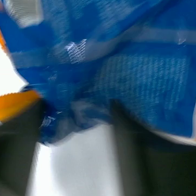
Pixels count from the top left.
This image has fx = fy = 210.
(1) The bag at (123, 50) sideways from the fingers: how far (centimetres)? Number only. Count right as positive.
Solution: 3.8
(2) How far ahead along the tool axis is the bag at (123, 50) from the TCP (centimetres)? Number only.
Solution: 4.9
